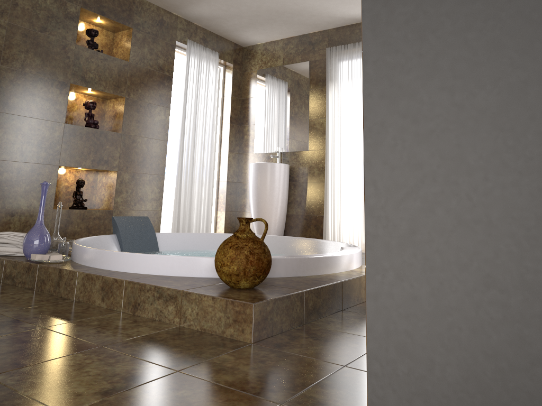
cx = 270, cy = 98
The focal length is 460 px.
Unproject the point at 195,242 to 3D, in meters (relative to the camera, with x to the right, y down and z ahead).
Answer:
(-0.60, 1.15, 3.63)

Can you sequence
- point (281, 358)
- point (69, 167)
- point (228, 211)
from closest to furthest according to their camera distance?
point (281, 358) < point (69, 167) < point (228, 211)

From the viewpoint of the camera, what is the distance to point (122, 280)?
1.91 meters

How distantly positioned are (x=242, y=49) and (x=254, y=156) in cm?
146

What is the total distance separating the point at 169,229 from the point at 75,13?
2957 mm

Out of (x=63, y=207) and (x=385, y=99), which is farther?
(x=63, y=207)

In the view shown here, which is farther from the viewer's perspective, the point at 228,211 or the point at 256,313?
the point at 228,211

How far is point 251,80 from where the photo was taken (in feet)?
19.4

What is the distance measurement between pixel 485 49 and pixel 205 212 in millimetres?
4791

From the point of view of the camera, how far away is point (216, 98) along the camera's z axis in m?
5.86

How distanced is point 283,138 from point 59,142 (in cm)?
251

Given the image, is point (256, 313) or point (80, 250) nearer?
point (256, 313)

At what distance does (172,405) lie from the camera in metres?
1.03

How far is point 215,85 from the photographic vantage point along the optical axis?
216 inches

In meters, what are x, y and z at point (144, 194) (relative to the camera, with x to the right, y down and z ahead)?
(-1.25, 0.96, 4.51)

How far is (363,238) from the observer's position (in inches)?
181

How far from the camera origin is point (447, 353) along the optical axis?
630mm

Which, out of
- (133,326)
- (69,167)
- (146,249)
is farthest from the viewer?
(69,167)

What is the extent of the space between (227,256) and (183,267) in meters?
0.40

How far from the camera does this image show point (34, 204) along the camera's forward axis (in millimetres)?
3619

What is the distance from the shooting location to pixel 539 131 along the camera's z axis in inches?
24.5

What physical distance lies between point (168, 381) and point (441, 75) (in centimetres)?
103

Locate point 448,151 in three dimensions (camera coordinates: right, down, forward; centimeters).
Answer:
(27, 8, 68)
